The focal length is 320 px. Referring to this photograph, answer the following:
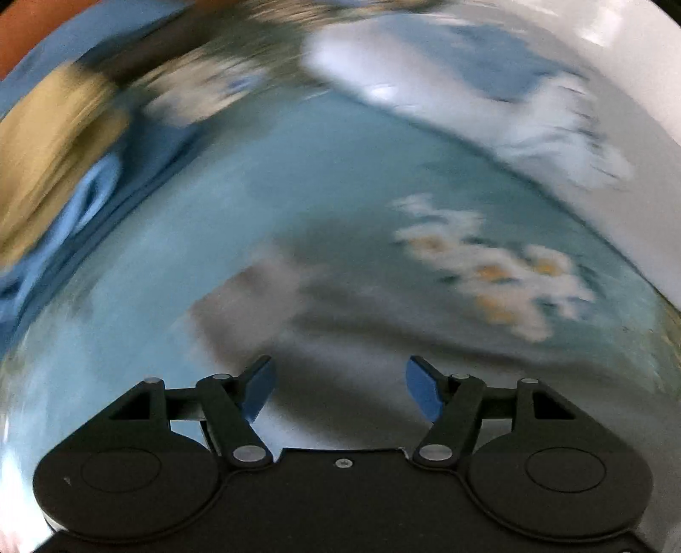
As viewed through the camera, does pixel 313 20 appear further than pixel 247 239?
Yes

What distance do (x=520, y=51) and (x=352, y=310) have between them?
0.504m

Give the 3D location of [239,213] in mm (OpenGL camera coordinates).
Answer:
(-92, 58, -275)

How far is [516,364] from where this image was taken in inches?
9.02

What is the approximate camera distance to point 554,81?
11.84 inches

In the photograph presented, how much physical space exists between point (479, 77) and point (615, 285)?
0.322 meters

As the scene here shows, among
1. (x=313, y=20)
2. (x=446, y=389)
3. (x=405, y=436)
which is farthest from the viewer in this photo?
(x=313, y=20)

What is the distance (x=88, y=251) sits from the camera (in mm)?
240

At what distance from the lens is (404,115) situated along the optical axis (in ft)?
1.195

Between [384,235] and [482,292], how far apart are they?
0.101 metres

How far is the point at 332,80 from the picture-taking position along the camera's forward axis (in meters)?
0.370

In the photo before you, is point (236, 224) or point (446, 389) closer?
point (446, 389)

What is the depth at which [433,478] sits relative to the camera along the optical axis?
0.166 feet

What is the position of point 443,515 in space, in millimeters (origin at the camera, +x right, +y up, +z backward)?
(17, -41, -41)

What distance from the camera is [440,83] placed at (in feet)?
1.079

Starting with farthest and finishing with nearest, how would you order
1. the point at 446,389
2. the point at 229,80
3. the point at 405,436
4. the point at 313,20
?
the point at 313,20 > the point at 229,80 > the point at 405,436 > the point at 446,389

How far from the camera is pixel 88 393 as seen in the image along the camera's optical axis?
0.180 metres

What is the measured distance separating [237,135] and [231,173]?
0.068 meters

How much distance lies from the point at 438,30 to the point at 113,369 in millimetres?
659

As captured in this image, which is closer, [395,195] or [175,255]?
[175,255]

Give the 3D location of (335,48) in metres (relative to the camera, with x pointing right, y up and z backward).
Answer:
(-0.008, 0.297, -0.337)

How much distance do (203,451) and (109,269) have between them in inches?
10.17

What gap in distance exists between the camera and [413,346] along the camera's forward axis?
232 millimetres
